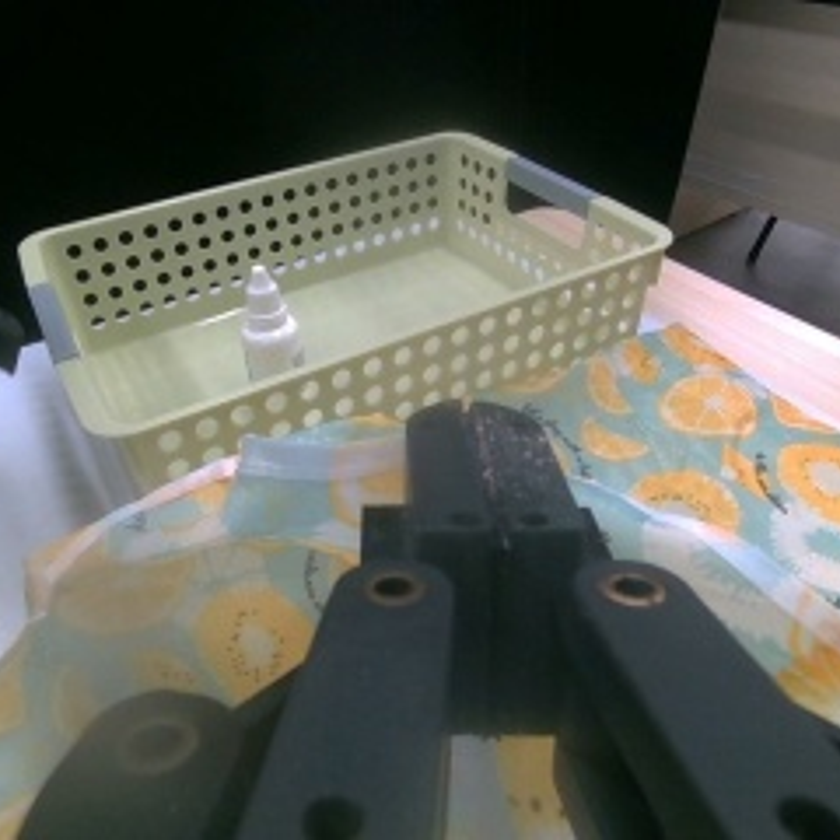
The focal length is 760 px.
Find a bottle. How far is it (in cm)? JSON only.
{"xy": [271, 323], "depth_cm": 38.1}
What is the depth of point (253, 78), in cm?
91.5
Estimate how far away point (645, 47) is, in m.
1.201
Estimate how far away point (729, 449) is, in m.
0.344
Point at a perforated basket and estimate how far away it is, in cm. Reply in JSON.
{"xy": [358, 372], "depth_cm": 32.3}
